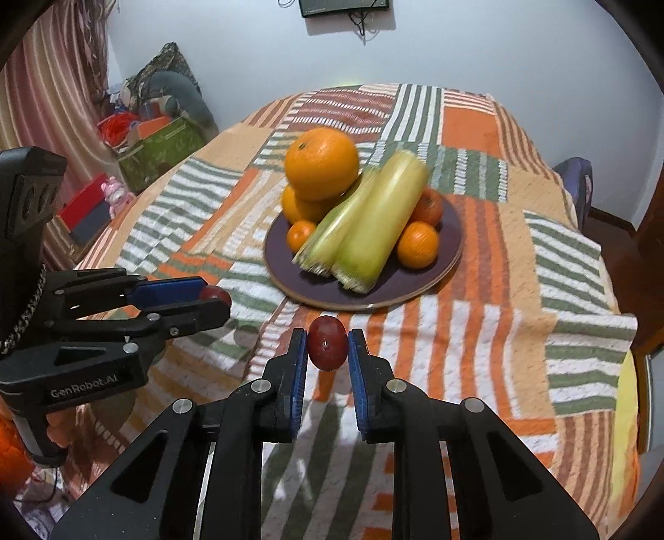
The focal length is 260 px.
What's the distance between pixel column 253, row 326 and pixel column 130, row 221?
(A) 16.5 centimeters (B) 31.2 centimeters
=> (B)
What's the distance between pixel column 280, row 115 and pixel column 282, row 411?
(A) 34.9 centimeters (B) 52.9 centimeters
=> (B)
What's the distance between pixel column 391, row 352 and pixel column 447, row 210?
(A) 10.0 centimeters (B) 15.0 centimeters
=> (B)
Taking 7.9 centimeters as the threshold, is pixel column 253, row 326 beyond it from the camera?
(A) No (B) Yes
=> (B)
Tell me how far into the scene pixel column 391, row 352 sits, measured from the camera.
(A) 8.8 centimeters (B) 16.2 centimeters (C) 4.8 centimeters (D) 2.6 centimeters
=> (B)
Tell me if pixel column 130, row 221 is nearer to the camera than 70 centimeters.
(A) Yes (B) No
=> (A)
